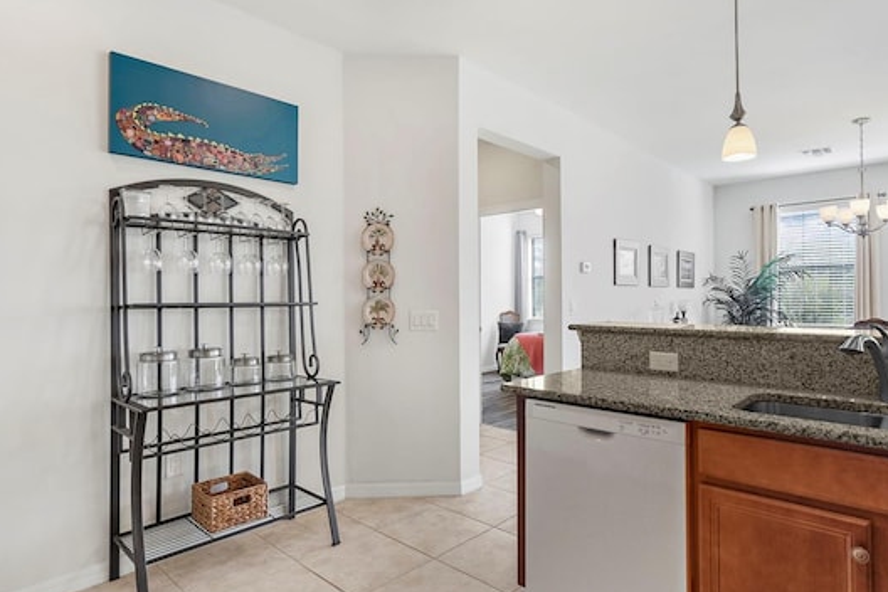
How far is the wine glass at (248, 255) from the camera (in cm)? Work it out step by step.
Edges: (246, 236), (249, 273)
True size ≈ 18.9 cm
Size in the image = √((249 − 246)² + (273 − 236)²) = 37 px
Focal length ≈ 520 px
Depth = focal length × true size / size in the image = 520 × 18.9 / 37 = 265.6 cm
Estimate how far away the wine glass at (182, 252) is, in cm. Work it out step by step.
Edges: (181, 231), (181, 271)
True size ≈ 19.1 cm
Size in the image = 271 − 231 = 40 px
Depth = focal length × true size / size in the image = 520 × 19.1 / 40 = 248.3 cm
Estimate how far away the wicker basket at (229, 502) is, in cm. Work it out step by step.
Edges: (191, 502), (267, 502)
True size ≈ 34.3 cm
Size in the image = 267 − 191 = 76 px
Depth = focal length × true size / size in the image = 520 × 34.3 / 76 = 234.7 cm
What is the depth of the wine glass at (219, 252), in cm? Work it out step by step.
Edges: (216, 234), (222, 273)
True size ≈ 18.6 cm
Size in the image = √((222 − 216)² + (273 − 234)²) = 39 px
Depth = focal length × true size / size in the image = 520 × 18.6 / 39 = 248.0 cm
